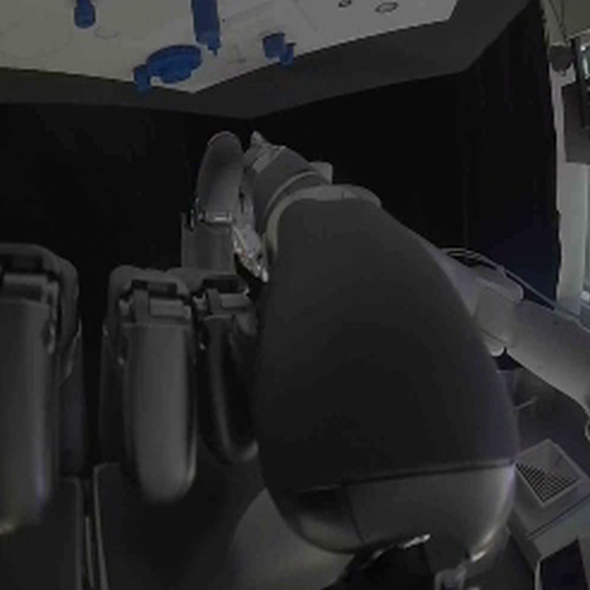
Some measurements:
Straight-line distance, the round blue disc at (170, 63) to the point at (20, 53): 15.1 centimeters.
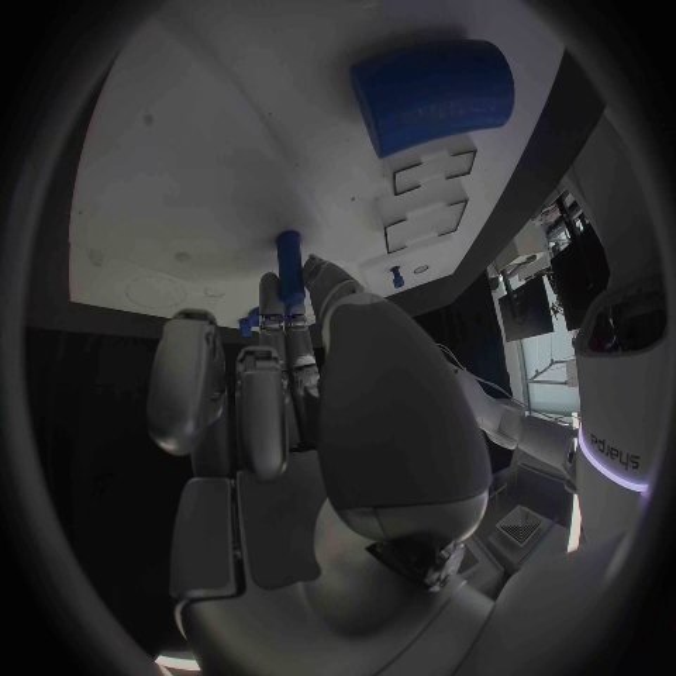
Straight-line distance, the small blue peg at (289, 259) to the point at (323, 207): 4.0 centimeters.
